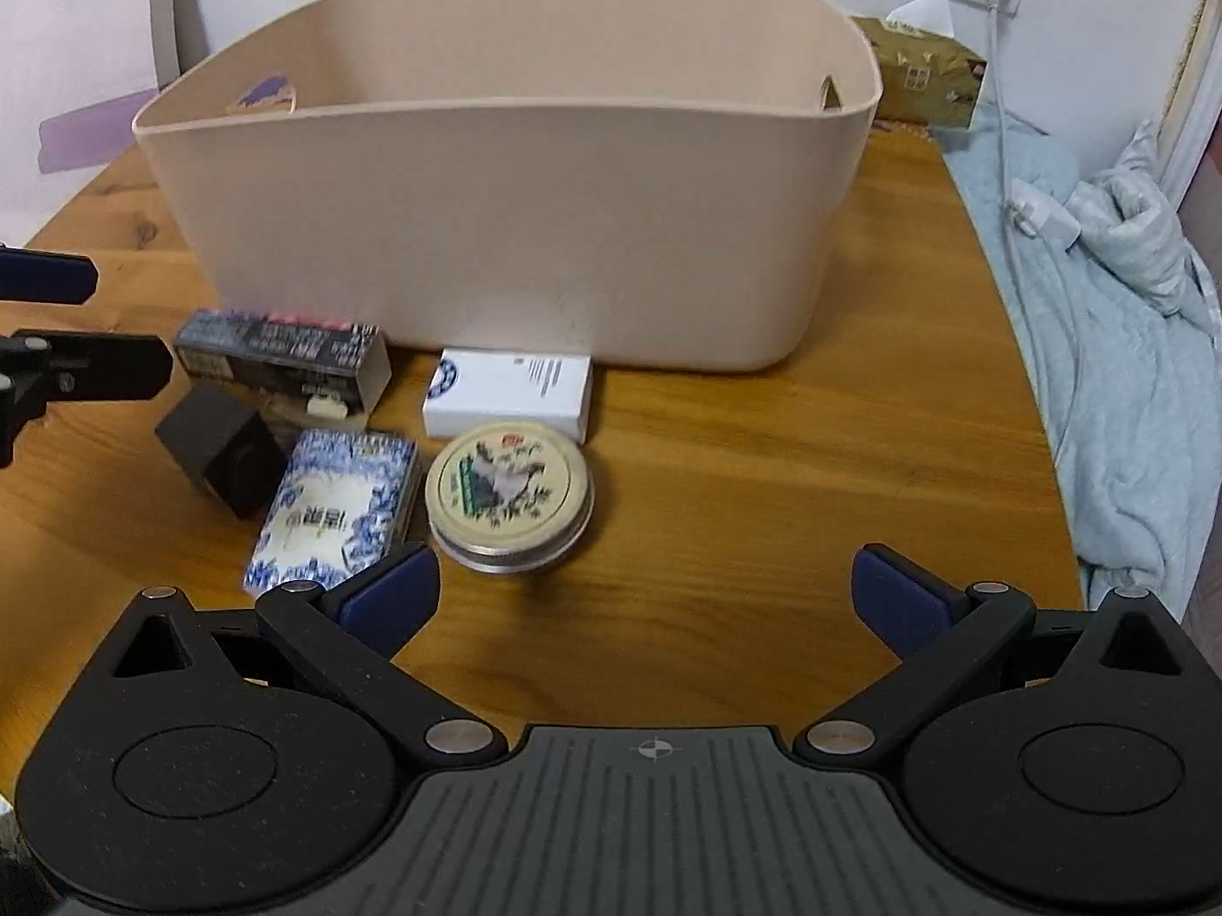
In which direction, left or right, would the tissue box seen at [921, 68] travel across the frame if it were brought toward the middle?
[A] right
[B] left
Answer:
B
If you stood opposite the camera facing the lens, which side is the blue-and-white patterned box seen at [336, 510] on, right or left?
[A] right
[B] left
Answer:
A
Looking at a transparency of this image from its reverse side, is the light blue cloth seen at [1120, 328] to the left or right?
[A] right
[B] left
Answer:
B
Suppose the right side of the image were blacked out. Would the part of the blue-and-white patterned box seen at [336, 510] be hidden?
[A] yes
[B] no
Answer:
B
